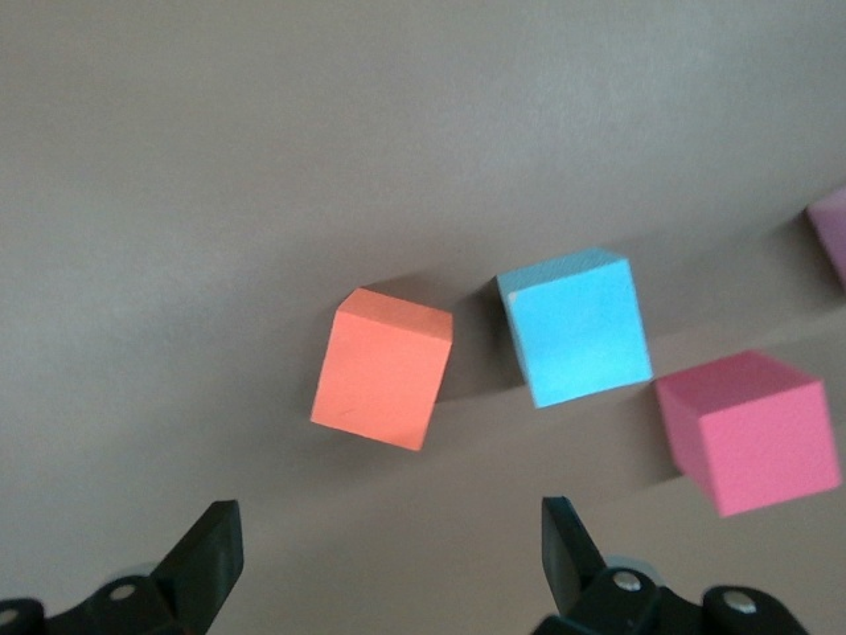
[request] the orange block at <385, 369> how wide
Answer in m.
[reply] 0.059 metres
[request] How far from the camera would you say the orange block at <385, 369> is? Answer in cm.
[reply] 25.4 centimetres
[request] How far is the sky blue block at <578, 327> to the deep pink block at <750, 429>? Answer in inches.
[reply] 4.0 inches
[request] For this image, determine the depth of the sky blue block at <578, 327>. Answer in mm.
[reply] 246 millimetres
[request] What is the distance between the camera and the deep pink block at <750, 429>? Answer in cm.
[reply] 25.2 centimetres
